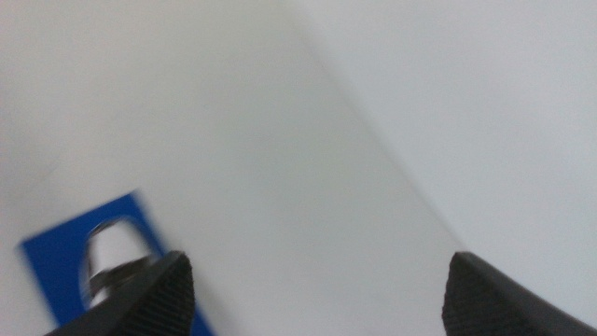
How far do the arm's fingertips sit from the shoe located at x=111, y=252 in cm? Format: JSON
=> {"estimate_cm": 30.8}
